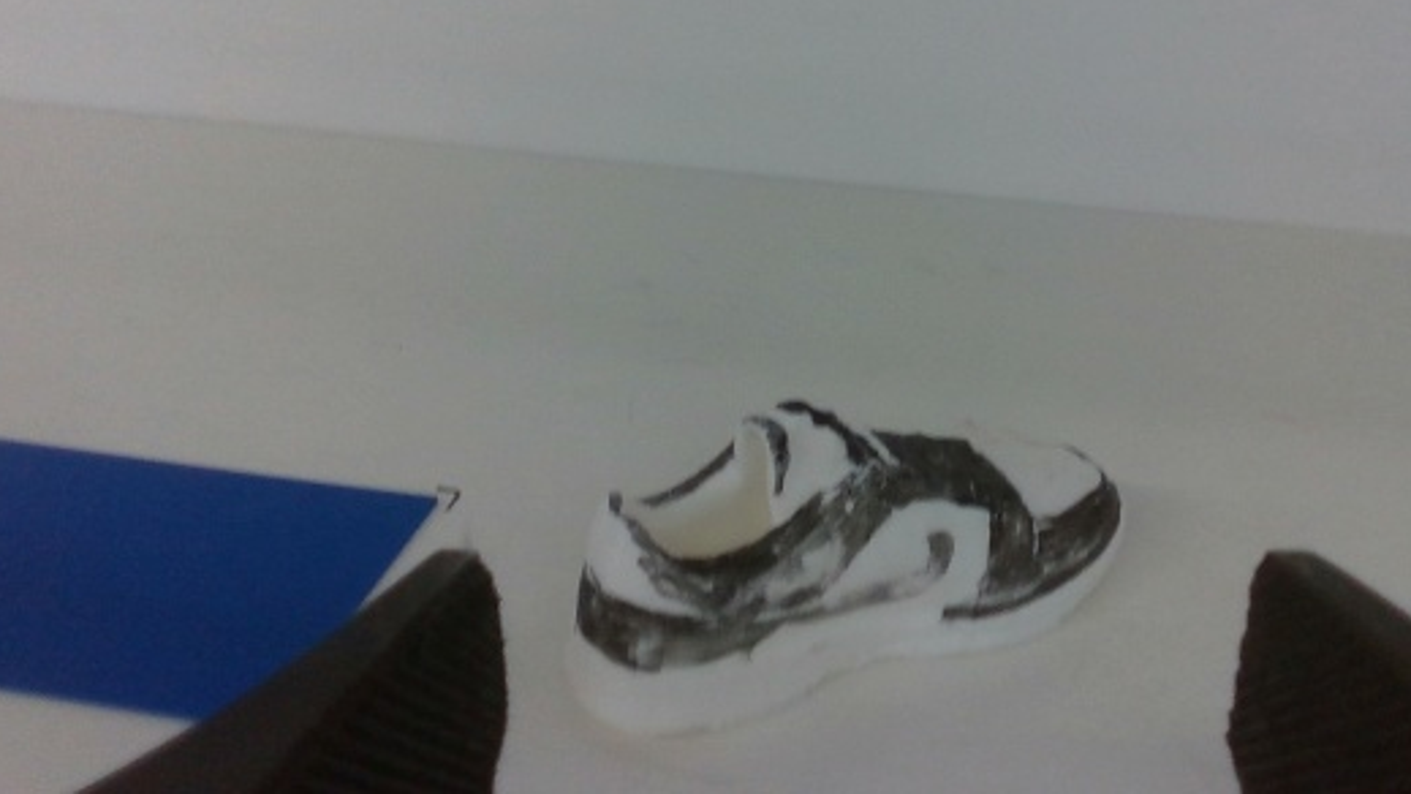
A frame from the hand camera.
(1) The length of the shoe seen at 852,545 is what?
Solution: approx. 165 mm
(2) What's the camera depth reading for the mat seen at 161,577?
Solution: approx. 365 mm
